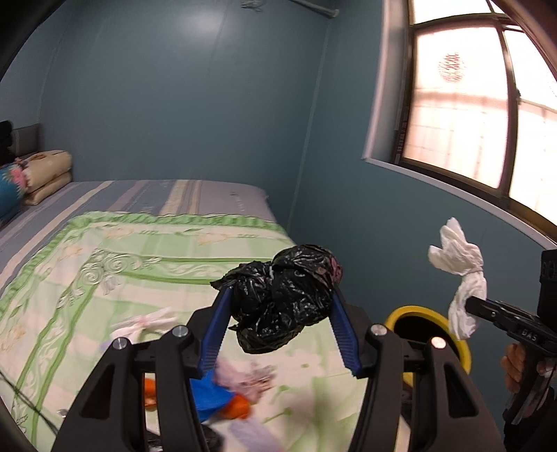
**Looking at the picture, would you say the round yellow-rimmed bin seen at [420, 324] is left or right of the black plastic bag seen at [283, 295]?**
right

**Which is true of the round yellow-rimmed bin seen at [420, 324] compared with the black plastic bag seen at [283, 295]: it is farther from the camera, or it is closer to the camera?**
farther

